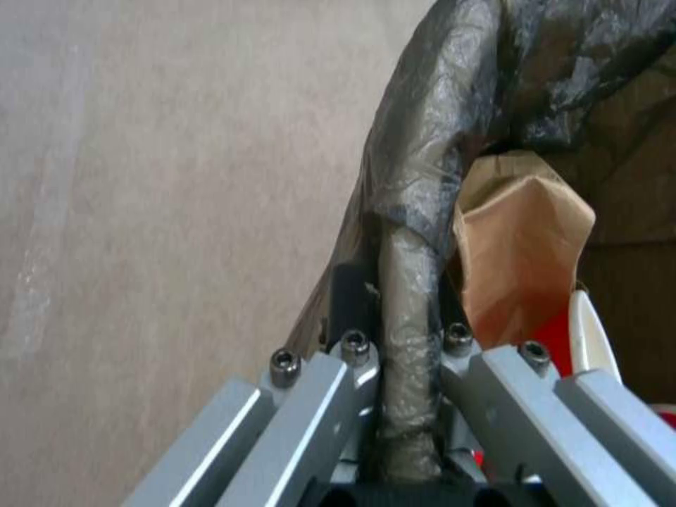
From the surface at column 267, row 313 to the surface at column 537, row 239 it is 16.9in.
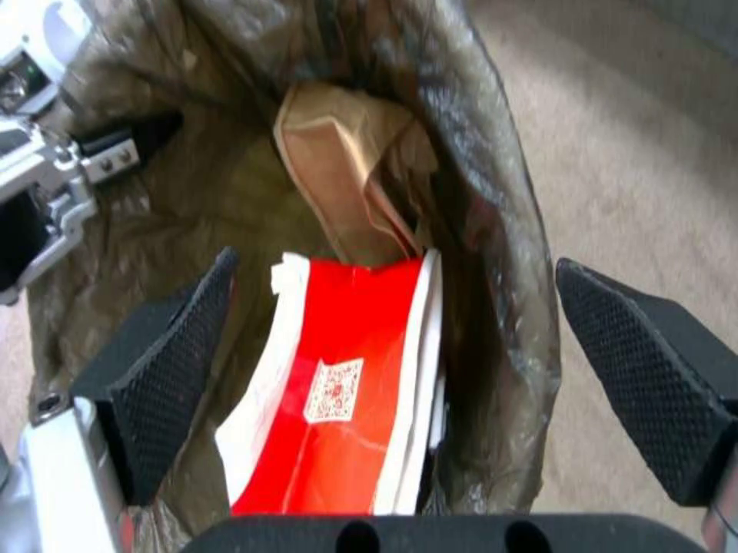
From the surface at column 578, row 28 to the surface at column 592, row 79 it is 4.5in.
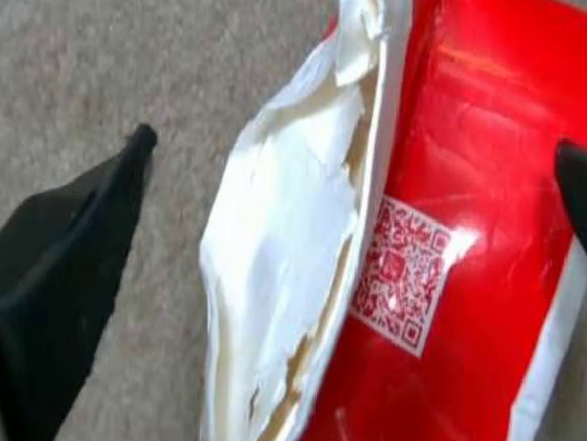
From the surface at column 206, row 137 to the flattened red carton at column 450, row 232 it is 3.4in.
